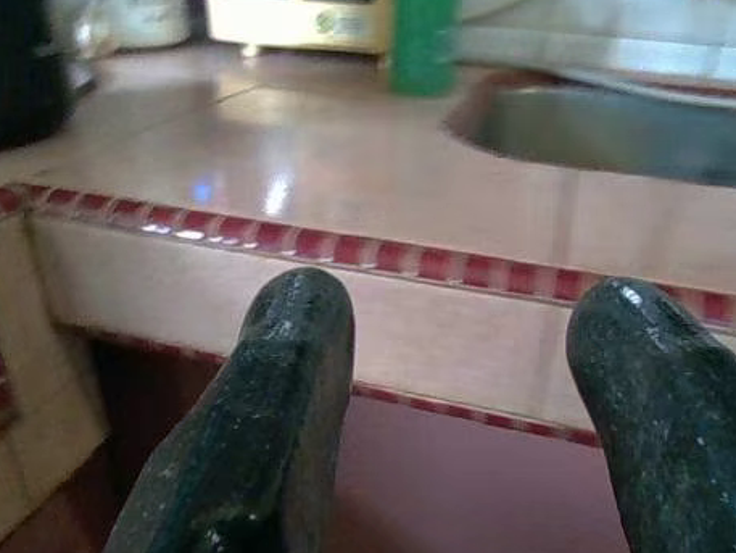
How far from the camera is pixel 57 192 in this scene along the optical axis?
13.89 inches

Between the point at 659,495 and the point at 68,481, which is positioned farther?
the point at 68,481

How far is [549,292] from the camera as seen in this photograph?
0.878 feet

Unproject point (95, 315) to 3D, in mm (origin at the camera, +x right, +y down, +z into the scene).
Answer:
(-147, 21, 361)

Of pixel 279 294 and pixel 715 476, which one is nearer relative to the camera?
pixel 715 476

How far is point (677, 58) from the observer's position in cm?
70.7

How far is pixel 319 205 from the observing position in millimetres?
338

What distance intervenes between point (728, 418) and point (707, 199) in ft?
1.094

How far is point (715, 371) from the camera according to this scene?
0.071 m

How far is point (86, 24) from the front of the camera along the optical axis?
66.5cm

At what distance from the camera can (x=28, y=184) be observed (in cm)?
36.0

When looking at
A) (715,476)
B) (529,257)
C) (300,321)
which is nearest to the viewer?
(715,476)

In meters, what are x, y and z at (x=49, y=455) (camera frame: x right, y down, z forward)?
(-0.187, 0.105, 0.394)

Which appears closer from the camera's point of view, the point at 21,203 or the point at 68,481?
the point at 21,203

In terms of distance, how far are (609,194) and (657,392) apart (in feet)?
1.012

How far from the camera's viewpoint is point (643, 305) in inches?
3.55

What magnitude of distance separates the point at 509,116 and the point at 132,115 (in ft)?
1.208

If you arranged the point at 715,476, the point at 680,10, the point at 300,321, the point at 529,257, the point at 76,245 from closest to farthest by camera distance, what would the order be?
the point at 715,476, the point at 300,321, the point at 529,257, the point at 76,245, the point at 680,10

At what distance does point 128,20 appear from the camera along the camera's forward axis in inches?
27.25

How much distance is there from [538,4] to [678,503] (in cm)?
76.1

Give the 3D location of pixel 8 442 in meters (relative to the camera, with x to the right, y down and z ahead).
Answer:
(-0.194, 0.090, 0.365)

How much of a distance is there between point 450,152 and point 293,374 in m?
0.365

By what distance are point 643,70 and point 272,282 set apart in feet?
2.449
